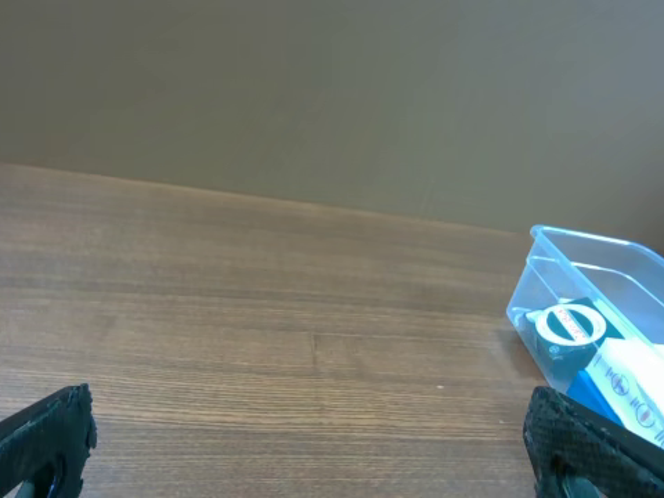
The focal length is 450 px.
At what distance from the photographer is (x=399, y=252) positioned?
561mm

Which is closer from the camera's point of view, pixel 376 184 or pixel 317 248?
pixel 317 248

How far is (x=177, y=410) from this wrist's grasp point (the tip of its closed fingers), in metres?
0.23

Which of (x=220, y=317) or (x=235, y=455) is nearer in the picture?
(x=235, y=455)

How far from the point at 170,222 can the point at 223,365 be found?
0.23 meters

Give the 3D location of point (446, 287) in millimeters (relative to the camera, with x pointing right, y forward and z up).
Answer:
(128, 515, -43)

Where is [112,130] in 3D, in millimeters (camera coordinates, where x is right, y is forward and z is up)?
(-274, 547, 148)

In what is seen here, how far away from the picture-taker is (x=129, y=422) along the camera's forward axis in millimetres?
275

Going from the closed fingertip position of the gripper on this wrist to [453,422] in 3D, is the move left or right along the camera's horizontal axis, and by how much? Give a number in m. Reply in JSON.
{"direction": "right", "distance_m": 0.096}

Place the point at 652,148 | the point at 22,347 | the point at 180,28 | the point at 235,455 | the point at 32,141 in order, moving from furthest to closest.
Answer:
the point at 652,148, the point at 32,141, the point at 180,28, the point at 22,347, the point at 235,455

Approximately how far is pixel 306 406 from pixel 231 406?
53mm

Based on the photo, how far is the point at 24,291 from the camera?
0.35 metres

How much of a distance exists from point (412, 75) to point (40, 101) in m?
0.45

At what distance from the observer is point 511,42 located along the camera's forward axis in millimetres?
563

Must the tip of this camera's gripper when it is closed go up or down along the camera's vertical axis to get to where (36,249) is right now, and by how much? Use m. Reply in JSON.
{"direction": "up", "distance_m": 0.033}

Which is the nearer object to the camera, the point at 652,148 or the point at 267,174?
the point at 267,174

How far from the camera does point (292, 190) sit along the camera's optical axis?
2.046 ft

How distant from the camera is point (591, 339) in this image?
36.1cm

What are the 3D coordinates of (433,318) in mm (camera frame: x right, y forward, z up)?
(101, 454, -70)

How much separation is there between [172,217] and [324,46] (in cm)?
27.2

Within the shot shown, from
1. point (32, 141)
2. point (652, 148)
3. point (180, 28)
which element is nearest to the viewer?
point (180, 28)

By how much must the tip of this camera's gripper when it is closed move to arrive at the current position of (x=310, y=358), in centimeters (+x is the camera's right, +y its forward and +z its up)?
(-1.3, 26.9, -5.5)

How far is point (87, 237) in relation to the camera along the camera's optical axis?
0.44 m

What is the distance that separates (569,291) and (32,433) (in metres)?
0.40

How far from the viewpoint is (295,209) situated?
0.61 m

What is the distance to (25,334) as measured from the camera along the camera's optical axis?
31.6 cm

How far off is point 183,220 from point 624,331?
1.432 feet
